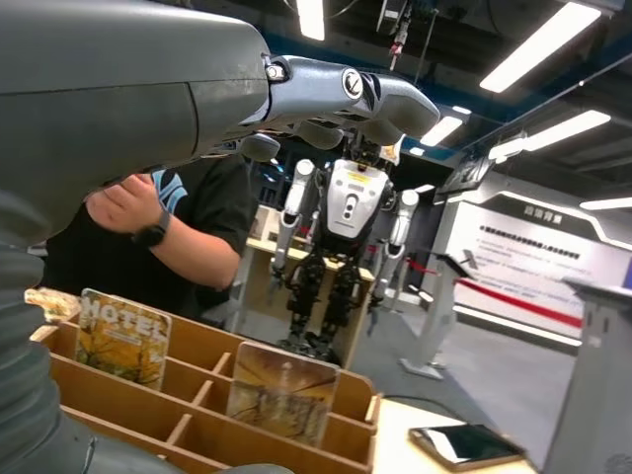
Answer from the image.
[request] Would you say point [126, 416] lies more than 13 cm from where the camera is?
A. No B. Yes
[reply] B.
[request] Could you figure out which of point [193, 334] and point [136, 325] is farther away?
A. point [136, 325] B. point [193, 334]
[reply] B.
[request] Estimate depth: point [342, 446].
A. 8 cm B. 17 cm C. 11 cm D. 25 cm
[reply] D.
[request] which is deeper point [139, 402] or point [346, 256]
A. point [139, 402] B. point [346, 256]
[reply] B.
